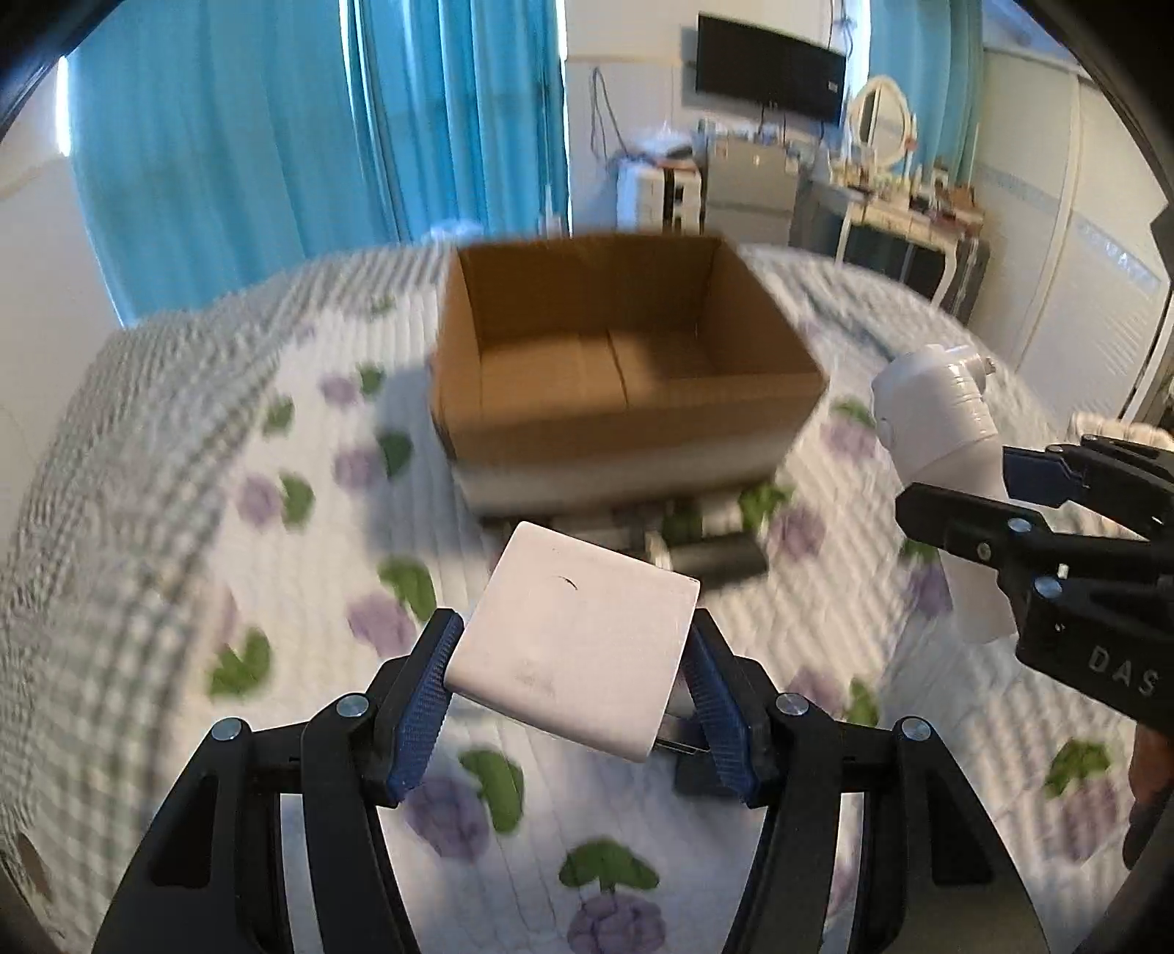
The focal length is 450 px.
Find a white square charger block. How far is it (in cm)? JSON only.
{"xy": [572, 643], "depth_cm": 9.8}
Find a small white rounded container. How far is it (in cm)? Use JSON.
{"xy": [935, 425], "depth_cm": 10.3}
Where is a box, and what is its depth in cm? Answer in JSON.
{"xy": [601, 369], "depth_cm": 37.0}
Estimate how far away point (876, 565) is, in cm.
25.7
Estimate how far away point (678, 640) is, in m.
0.099
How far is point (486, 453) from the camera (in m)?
0.220
